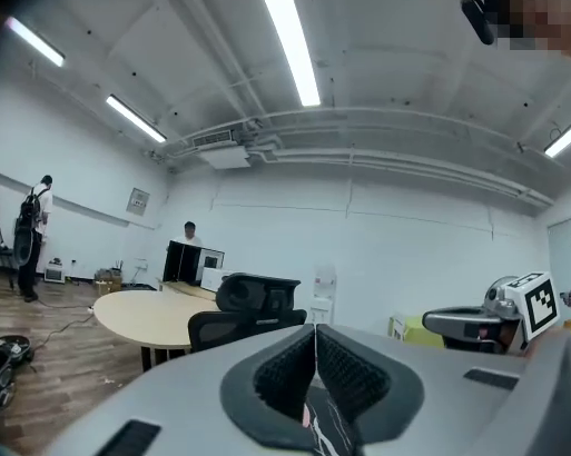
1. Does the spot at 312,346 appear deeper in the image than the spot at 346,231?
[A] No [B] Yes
A
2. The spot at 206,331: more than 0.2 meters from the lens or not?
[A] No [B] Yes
B
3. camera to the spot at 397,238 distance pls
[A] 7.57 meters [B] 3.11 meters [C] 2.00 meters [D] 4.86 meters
C
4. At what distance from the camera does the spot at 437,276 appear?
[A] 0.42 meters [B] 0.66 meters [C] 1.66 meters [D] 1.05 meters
C
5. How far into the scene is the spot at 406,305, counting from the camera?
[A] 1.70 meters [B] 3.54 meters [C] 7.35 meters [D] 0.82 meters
A
